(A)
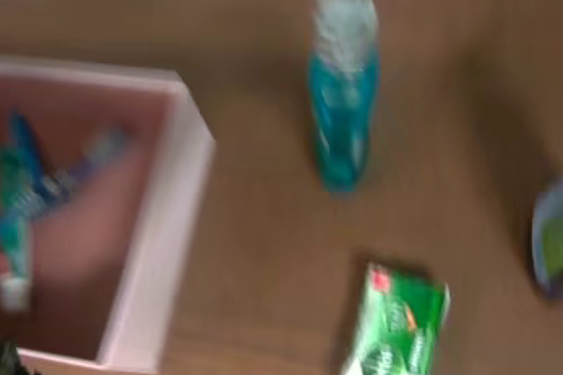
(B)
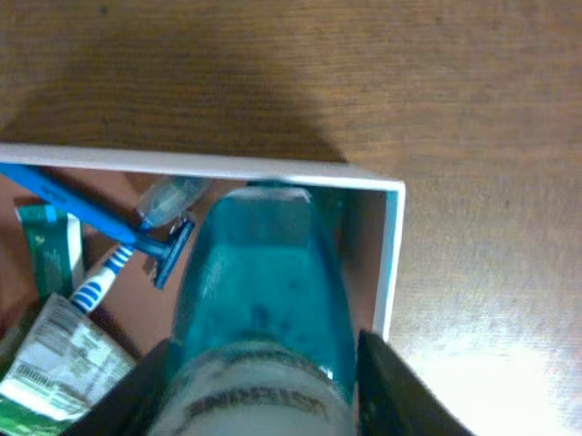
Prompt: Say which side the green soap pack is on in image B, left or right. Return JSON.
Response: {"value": "left"}

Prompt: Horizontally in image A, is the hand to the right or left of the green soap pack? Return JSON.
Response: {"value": "left"}

